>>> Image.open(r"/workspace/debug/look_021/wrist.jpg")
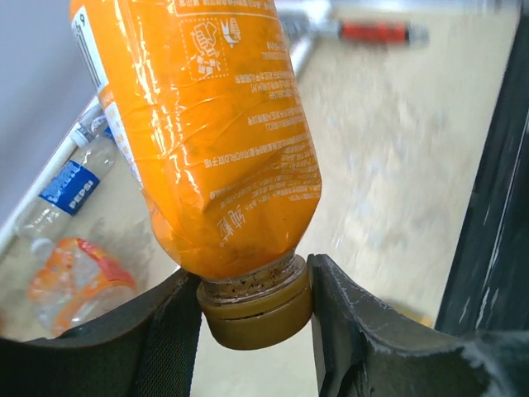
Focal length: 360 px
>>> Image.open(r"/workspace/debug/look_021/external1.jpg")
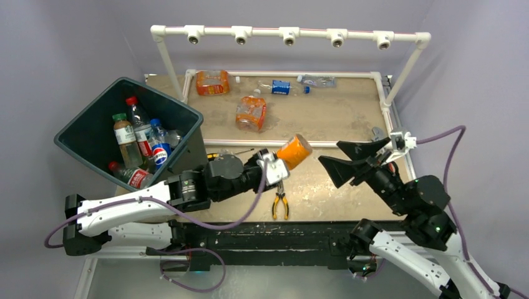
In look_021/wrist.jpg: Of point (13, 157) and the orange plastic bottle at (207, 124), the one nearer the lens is the orange plastic bottle at (207, 124).
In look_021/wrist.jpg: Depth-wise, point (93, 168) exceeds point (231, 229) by 21 inches.
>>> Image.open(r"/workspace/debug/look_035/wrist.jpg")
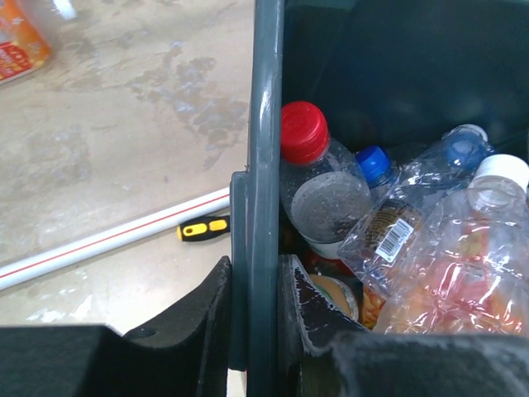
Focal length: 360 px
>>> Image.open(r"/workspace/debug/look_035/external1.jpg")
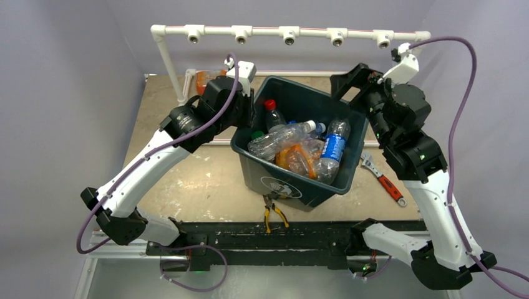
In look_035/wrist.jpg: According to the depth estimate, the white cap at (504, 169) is 9 inches from the camera.
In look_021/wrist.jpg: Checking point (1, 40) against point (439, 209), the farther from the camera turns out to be point (1, 40).
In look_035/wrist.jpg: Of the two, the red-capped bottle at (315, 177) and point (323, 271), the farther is point (323, 271).
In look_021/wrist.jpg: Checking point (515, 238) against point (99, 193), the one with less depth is point (515, 238).
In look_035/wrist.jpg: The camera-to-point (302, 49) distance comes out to 8 inches.
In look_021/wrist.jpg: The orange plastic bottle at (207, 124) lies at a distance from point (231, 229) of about 1 inch.
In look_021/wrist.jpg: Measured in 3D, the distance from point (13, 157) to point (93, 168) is 5 inches.
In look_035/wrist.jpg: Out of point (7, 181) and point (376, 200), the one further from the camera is point (7, 181).
